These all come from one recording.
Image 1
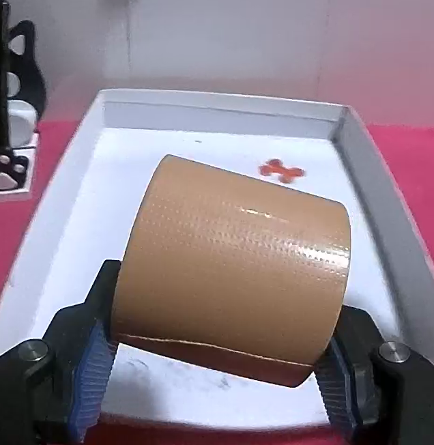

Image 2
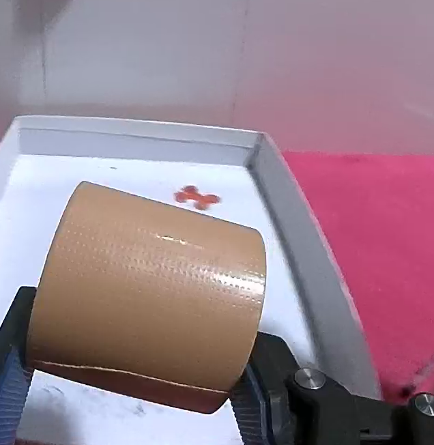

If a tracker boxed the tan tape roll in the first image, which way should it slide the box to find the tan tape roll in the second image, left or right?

left

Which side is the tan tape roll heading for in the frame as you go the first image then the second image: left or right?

left

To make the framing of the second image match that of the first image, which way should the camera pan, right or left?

left

